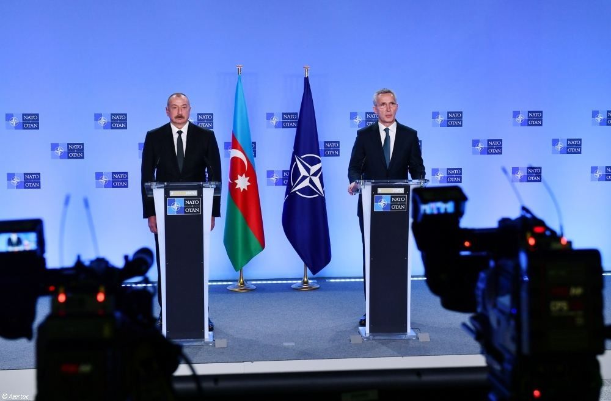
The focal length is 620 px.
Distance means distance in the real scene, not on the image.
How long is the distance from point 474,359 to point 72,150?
177 inches

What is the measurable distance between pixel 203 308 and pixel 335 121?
3028 millimetres

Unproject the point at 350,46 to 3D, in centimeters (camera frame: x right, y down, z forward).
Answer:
(47, -161, 648)

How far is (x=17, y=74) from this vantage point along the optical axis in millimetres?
6270

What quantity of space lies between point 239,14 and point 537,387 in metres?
5.60

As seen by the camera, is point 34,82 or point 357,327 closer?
point 357,327

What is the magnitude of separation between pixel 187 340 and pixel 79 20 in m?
3.78

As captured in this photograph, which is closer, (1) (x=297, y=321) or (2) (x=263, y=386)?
(2) (x=263, y=386)

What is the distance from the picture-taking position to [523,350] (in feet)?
4.72

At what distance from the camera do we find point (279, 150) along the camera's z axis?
6.53 m

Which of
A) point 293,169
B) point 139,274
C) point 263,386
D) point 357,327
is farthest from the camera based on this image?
point 293,169

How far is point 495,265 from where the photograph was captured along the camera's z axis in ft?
5.52

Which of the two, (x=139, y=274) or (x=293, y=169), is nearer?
(x=139, y=274)

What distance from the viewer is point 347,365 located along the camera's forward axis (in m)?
3.83

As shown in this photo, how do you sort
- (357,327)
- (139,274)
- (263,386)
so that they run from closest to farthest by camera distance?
(139,274) → (263,386) → (357,327)

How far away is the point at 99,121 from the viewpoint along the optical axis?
6355 millimetres

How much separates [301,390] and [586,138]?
5.68 m

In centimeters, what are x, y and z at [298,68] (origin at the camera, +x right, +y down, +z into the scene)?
(-7, -138, 648)

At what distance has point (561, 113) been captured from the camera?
21.9ft

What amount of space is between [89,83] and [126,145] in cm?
72

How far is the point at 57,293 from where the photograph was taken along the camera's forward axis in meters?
1.39

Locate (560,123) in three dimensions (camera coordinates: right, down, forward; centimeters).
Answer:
(274, -83, 668)

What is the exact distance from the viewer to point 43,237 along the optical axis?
62.9 inches
